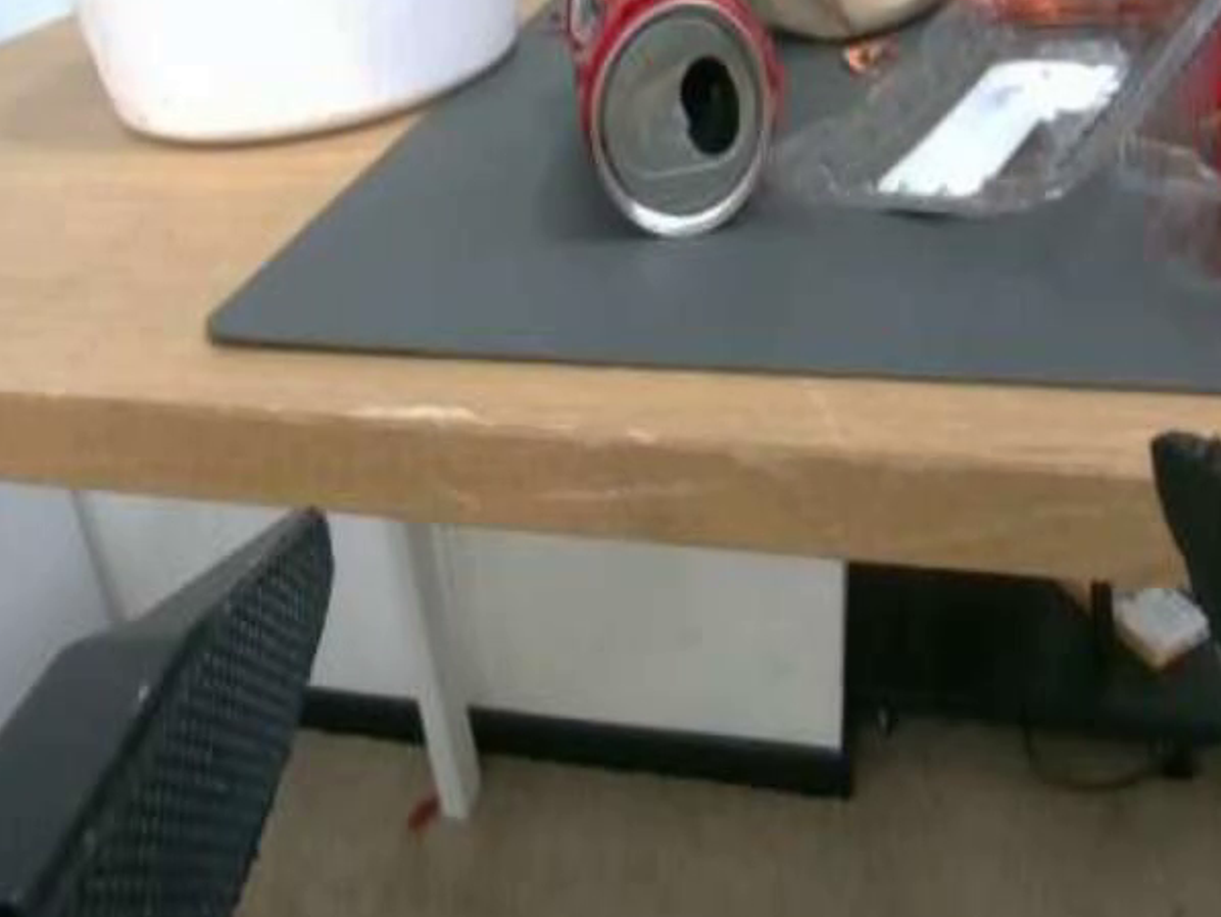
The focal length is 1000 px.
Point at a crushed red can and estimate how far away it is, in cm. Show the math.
Location: (676, 64)
Endpoints: (579, 86), (774, 54)
Span in the image = √((774 − 579)² + (86 − 54)²) = 198 px
Physical span ≈ 5.7 cm
Distance from the camera = focal length × physical span ÷ span in the image = 1000 × 5.7 ÷ 198 = 28.8 cm
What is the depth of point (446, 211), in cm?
33.8
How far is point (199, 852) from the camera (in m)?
0.089
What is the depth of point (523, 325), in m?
0.270
